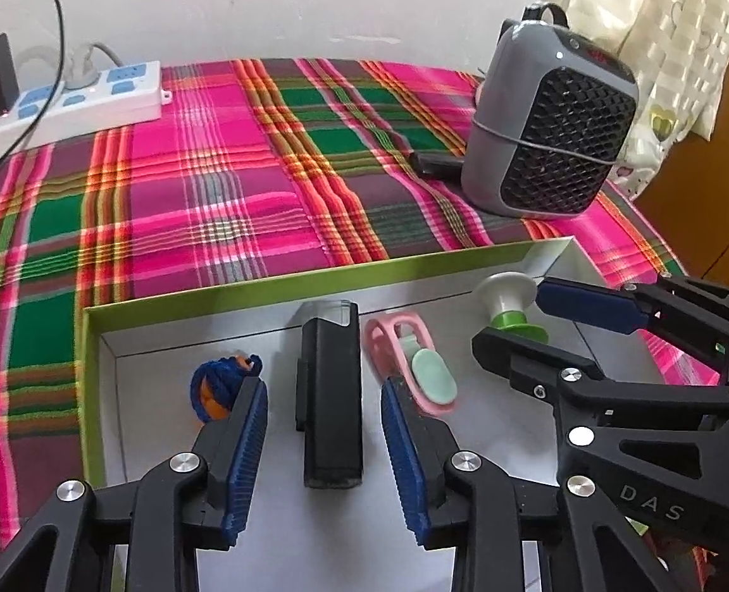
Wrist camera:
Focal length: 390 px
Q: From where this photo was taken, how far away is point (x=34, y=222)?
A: 16.0 cm.
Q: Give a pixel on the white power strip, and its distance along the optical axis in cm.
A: (x=93, y=111), 20.9 cm
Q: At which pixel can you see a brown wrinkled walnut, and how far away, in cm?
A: Not visible.
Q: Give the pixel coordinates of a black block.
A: (x=331, y=401)
